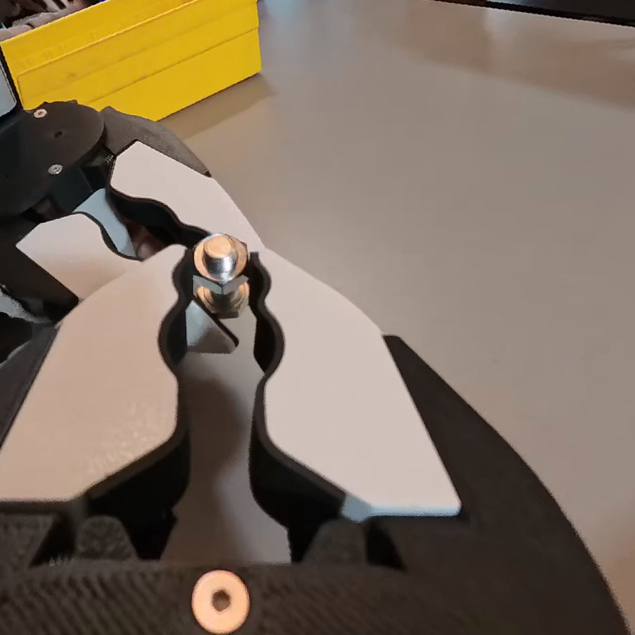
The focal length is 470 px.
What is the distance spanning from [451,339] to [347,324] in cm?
15.8

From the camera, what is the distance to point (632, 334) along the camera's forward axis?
0.244 m

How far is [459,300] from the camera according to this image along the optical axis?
0.877 feet

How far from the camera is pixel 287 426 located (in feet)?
0.257

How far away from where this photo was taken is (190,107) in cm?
51.2

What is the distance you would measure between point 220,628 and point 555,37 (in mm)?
581

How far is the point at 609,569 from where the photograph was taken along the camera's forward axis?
0.181 m

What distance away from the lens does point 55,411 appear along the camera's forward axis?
0.071 m

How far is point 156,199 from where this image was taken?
16.9 cm

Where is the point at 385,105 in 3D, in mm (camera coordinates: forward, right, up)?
(441, 57, 201)

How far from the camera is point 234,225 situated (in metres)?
0.165

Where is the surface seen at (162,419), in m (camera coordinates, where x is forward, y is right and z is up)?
(0.074, -0.026, -0.016)

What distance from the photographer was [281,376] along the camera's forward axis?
0.087 m

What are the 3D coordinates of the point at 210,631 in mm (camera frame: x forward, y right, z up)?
(50, -12, -32)
